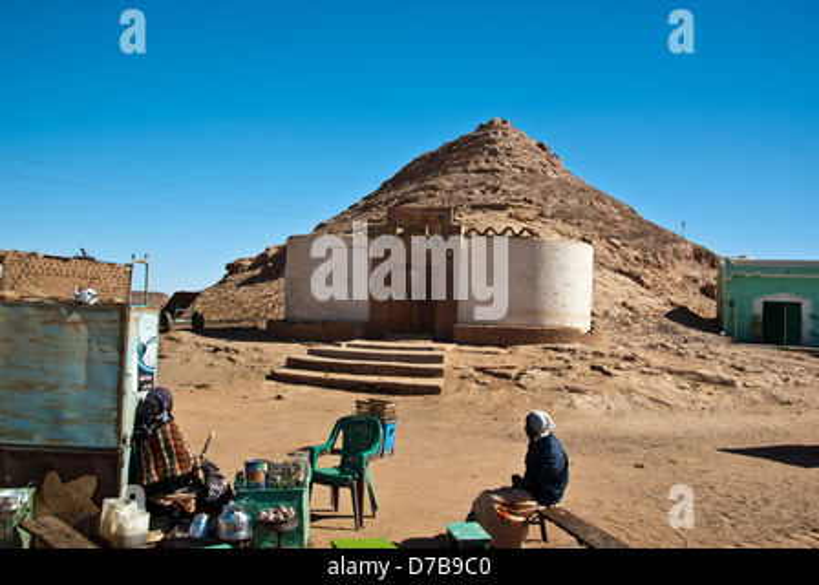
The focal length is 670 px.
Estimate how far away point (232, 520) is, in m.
4.391
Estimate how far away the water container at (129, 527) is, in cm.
446.9
